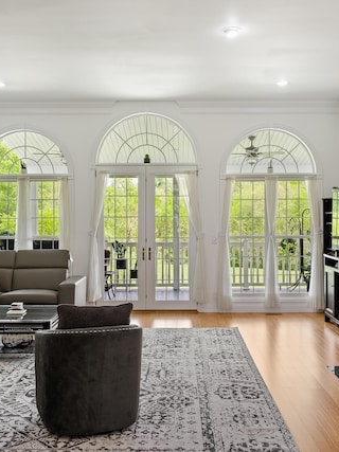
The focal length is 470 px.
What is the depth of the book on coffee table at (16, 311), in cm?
478.5
